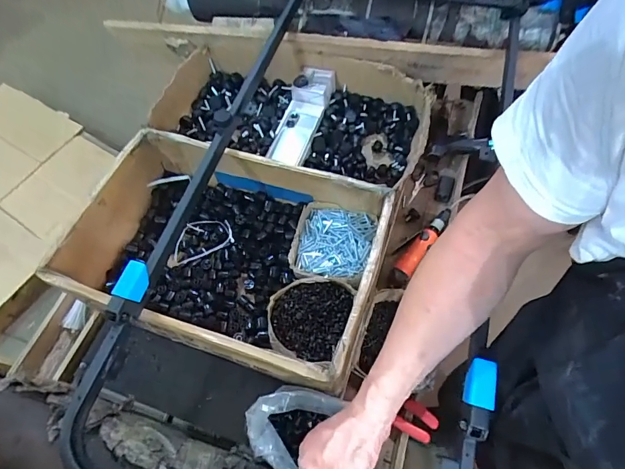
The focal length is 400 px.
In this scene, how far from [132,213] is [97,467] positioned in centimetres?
50.9

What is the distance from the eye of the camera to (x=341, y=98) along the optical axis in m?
0.955

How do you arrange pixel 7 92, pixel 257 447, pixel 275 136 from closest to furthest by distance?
pixel 257 447
pixel 275 136
pixel 7 92

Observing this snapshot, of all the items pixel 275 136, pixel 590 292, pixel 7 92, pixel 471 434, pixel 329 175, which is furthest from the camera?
pixel 7 92

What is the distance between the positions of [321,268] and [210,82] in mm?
624

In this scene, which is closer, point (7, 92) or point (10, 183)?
point (10, 183)

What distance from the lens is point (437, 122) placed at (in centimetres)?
106.6

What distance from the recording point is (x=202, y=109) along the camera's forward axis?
102.1cm

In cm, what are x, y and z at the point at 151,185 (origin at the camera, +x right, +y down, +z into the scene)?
(-35.4, -10.8, 87.7)

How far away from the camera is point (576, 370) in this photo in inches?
13.09

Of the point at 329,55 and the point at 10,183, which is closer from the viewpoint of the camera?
the point at 329,55

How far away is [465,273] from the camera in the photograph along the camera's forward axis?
41.7 centimetres

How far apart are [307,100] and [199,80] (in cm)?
29.9

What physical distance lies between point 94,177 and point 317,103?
1.309m

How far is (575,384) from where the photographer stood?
1.099 feet

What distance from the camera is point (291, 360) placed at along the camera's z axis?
0.556 m

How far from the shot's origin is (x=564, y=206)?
0.319 metres

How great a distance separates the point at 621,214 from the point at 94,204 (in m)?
0.770

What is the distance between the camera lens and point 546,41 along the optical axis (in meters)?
0.829

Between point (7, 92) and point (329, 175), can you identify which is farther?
point (7, 92)

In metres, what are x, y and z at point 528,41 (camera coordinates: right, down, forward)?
(0.449, -0.400, 0.827)

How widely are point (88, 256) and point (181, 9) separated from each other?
2.833 feet

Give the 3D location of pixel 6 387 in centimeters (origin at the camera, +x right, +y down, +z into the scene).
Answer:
(-43.5, 21.7, 56.5)
